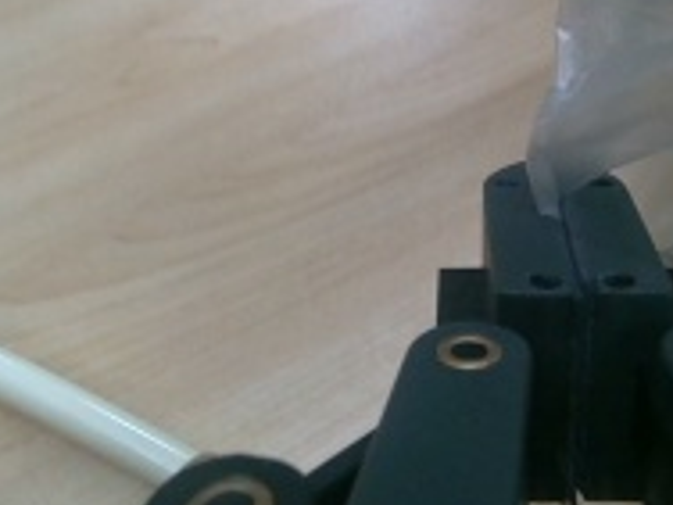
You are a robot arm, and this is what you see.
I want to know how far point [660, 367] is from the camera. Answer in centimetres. 7.1
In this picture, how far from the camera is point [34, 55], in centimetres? 25.2
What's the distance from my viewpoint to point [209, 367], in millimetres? 192
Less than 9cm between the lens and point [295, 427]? No.
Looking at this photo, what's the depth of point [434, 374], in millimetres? 72
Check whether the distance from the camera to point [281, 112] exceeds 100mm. Yes.
